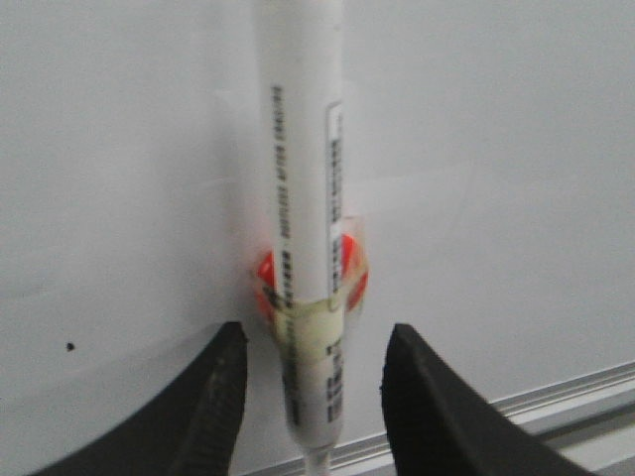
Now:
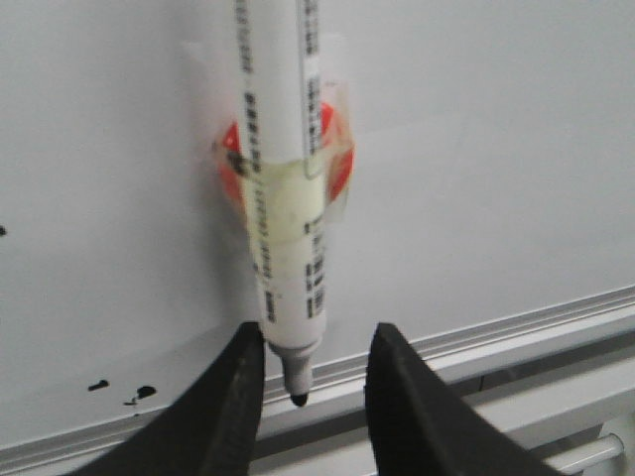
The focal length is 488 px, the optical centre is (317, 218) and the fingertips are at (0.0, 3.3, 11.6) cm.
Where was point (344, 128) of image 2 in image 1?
[361, 256]
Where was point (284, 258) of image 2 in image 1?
[309, 374]
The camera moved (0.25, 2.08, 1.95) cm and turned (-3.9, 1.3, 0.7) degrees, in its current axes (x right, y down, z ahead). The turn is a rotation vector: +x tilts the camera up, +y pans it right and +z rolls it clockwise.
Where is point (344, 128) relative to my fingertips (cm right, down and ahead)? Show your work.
Same point in image 1: (361, 256)
Lens distortion: small
Without the rotation = (361, 256) rotated by (3.9, -1.3, -0.7) degrees = (350, 222)
Disparity in y = 222 - 128 = 94 px
Pixels from centre = 222 - 218 = 4 px
Depth = (focal length * move down - pixels from centre * move ahead) / disparity = (488 * 2.08 - 4 * 1.95) / 94 = (1015.04 - 7.8) / 94 = 1007.24 / 94 = 10.7 cm
Right of the camera = (x - centre x) * depth / focal length = (344 - 317) * 10.7 / 488 = 0.6 cm
Down from the camera = (y - centre y) * depth / focal length = (128 - 218) * 10.7 / 488 = -2.0 cm
From the fingertips = (right, down, depth) - fingertips = (0.6, -2.0, 10.7) - (0.0, 3.3, 11.6) = (0.6, -5.3, -0.9) cm
Between the fingers? no
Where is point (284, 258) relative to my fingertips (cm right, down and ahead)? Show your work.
Same point in image 1: (309, 374)
Lens distortion: small
Without the rotation = (309, 374) rotated by (3.9, -1.3, -0.7) degrees = (300, 338)
Disparity in y = 338 - 258 = 80 px
Pixels from centre = 338 - 218 = 120 px
Depth = (focal length * move down - pixels from centre * move ahead) / disparity = (488 * 2.08 - 120 * 1.95) / 80 = (1015.04 - 234) / 80 = 781.04 / 80 = 9.8 cm
Right of the camera = (x - centre x) * depth / focal length = (284 - 317) * 9.8 / 488 = -0.7 cm
Down from the camera = (y - centre y) * depth / focal length = (258 - 218) * 9.8 / 488 = 0.8 cm
From the fingertips = (right, down, depth) - fingertips = (-0.7, 0.8, 9.8) - (0.0, 3.3, 11.6) = (-0.7, -2.5, -1.8) cm
Between the fingers? no
